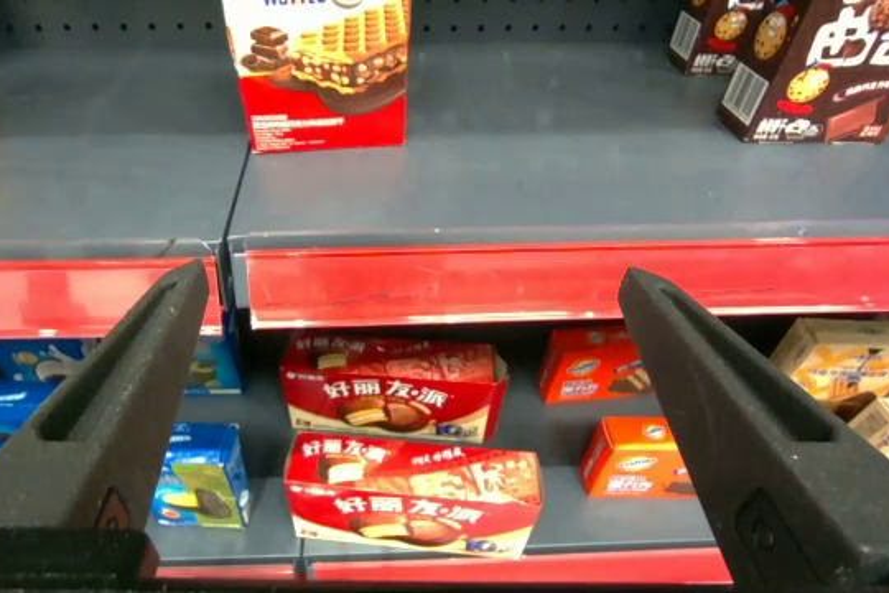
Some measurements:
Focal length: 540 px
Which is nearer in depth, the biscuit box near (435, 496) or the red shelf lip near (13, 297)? red shelf lip
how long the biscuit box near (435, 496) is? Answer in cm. 21.8
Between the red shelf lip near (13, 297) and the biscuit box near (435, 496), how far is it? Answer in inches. 13.7
